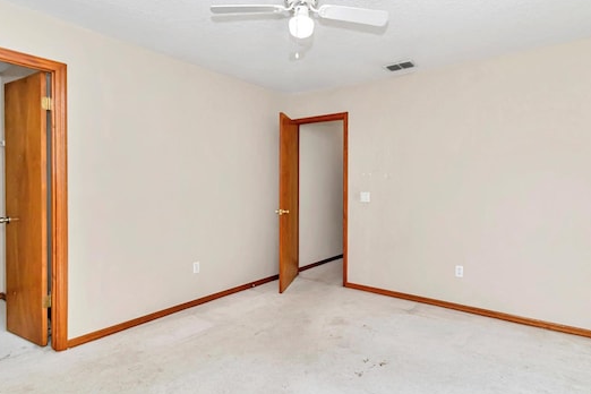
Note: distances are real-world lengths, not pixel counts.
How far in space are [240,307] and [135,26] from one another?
2.66 meters

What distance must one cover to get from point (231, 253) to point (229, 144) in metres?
1.25

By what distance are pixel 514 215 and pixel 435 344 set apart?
4.62ft

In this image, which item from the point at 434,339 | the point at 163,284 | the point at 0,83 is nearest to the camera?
the point at 434,339

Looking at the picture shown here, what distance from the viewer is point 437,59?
3340 mm

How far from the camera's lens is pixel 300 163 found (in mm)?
5095

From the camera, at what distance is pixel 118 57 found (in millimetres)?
3108

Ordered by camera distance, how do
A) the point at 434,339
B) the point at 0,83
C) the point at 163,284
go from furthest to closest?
the point at 0,83
the point at 163,284
the point at 434,339

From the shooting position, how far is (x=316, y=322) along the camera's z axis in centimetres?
325

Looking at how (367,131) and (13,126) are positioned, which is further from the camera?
(367,131)

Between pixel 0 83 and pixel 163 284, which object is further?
pixel 0 83

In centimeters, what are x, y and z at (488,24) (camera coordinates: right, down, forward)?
(144, -129, 258)

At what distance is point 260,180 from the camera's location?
179 inches

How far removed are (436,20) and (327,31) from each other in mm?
810

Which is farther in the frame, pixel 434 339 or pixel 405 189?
pixel 405 189

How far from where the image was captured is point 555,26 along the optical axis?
8.45 feet

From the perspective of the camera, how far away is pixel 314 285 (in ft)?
14.6

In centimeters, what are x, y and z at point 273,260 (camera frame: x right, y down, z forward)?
(-28, 85, 477)

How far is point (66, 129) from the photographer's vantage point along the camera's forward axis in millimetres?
2816

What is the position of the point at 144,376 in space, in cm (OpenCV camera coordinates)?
(-97, 116, 238)

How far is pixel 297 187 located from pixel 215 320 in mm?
2178

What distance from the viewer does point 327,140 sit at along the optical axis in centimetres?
568

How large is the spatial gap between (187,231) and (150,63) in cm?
161
